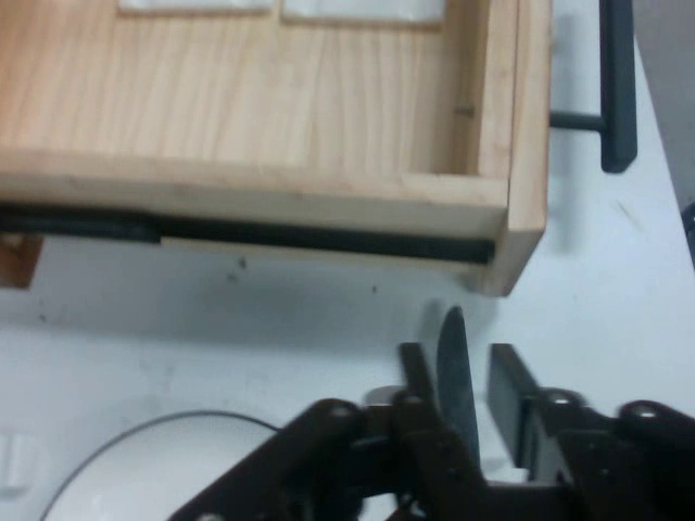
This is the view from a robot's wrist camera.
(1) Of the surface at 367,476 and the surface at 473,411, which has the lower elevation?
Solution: surface at 473,411
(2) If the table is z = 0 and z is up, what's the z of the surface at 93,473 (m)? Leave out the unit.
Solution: 0.026
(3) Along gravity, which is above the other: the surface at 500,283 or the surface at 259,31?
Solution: surface at 500,283
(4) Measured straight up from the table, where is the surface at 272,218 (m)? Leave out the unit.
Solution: 0.081
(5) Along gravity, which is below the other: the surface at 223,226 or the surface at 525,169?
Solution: surface at 223,226
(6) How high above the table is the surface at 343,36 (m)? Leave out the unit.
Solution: 0.000
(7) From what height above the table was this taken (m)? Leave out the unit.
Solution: 0.371
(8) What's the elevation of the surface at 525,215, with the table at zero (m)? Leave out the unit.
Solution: 0.111
